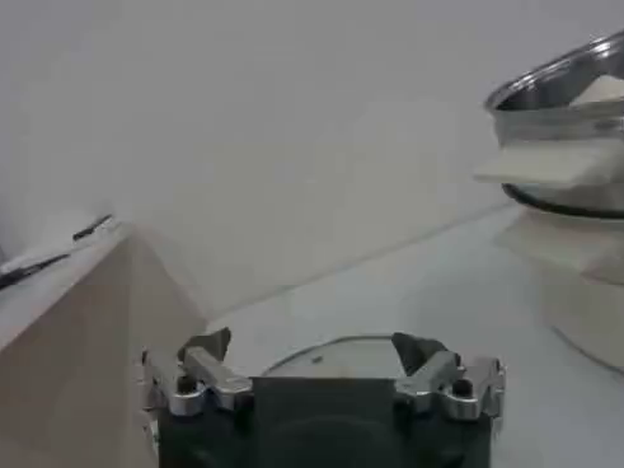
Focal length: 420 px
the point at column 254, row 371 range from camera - 52.3 centimeters
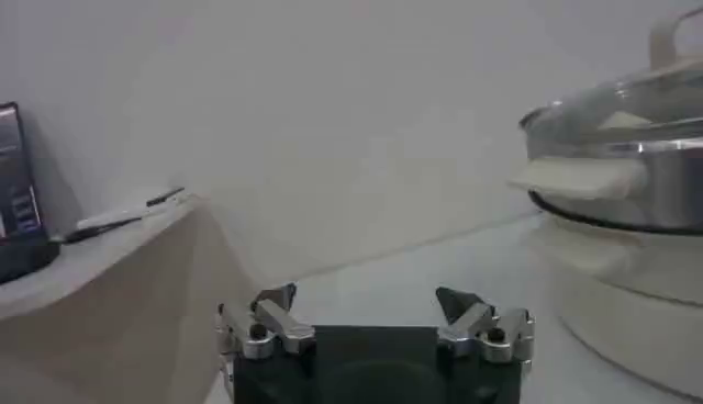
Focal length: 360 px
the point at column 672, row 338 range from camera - 26.7 centimeters
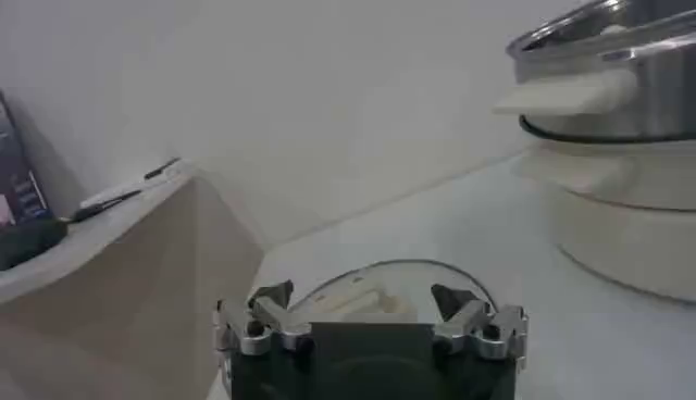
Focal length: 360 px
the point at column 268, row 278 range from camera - 60.2 centimeters
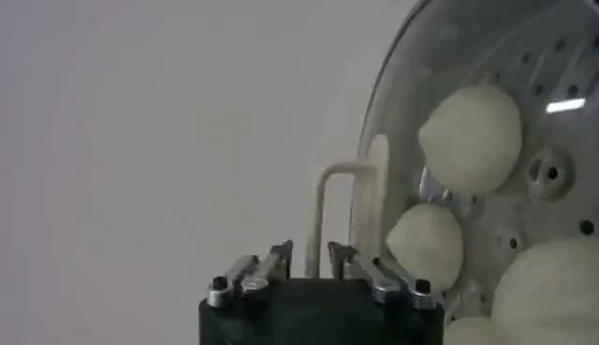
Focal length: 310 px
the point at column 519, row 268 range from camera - 14.5 centimeters
